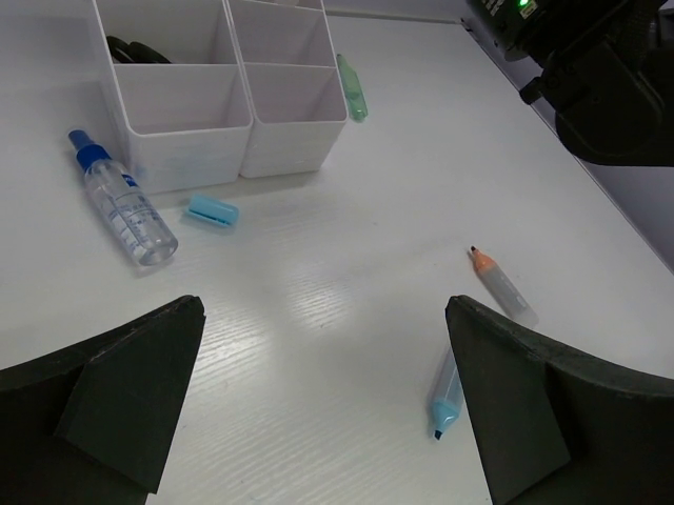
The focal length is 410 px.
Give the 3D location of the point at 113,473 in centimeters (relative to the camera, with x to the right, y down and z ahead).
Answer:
(-5.2, 4.9, 9.3)

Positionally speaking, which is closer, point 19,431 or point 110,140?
point 19,431

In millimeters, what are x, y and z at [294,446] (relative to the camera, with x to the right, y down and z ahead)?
(-32, 130, 284)

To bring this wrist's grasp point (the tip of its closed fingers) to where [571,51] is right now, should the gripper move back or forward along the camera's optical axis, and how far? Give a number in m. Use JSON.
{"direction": "forward", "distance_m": 0.040}

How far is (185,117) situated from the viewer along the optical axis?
0.34 meters

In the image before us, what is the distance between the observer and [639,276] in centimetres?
54.3

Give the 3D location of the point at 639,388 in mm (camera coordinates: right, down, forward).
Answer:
(46, 20, 62)

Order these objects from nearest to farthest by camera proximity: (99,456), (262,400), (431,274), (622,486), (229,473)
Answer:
(622,486), (99,456), (229,473), (262,400), (431,274)

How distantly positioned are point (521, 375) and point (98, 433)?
0.304ft

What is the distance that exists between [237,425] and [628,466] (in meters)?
0.26

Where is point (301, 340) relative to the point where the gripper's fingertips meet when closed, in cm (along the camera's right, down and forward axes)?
(-2.4, 4.9, 17.6)

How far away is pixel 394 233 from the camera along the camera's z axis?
1.379 feet

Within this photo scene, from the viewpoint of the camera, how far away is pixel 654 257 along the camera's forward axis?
0.58 meters

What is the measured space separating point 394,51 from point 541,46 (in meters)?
0.45

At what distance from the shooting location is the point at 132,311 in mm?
291

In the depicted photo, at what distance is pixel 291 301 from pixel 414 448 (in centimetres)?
14.9

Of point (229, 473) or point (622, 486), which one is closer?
point (622, 486)

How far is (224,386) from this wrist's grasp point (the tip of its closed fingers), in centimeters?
17.3

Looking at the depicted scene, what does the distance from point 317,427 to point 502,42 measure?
0.27 m

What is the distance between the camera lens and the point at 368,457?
0.30 metres

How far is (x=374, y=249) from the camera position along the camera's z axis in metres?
0.40

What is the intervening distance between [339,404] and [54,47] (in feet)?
1.36

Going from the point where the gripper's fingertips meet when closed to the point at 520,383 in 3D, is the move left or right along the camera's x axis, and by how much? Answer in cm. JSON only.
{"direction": "right", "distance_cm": 4.6}

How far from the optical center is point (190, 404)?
274 millimetres

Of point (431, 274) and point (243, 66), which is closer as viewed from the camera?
point (243, 66)

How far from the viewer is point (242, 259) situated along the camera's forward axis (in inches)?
13.52

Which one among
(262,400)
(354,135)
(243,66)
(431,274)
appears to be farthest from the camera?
(354,135)
